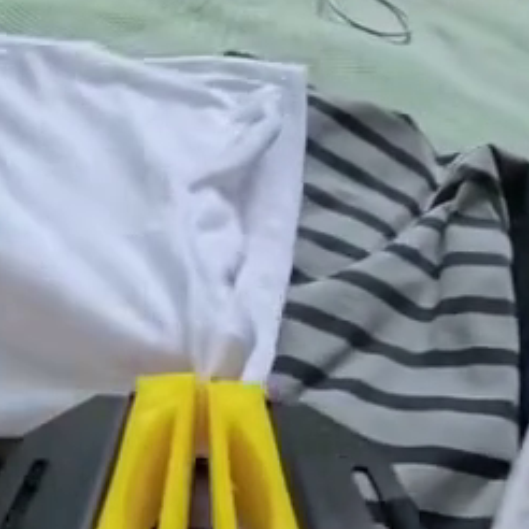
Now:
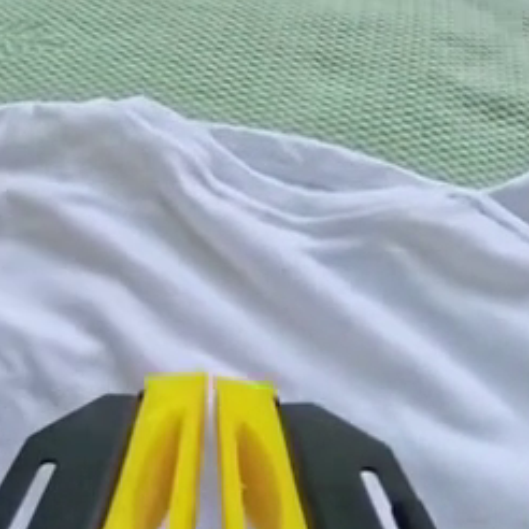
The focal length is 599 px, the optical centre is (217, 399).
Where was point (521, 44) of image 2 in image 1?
[177, 24]
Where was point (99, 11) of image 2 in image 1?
out of view
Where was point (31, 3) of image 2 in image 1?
out of view
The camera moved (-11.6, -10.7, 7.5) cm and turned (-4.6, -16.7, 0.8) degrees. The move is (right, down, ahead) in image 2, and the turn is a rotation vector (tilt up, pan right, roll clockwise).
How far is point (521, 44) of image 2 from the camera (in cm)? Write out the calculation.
Same point in image 1: (177, 24)
Lens distortion: too large to triangulate
Depth ≈ 33.2 cm
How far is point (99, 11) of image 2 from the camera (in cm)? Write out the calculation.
Same point in image 1: out of view, so can't triangulate
Depth ≈ 34.7 cm
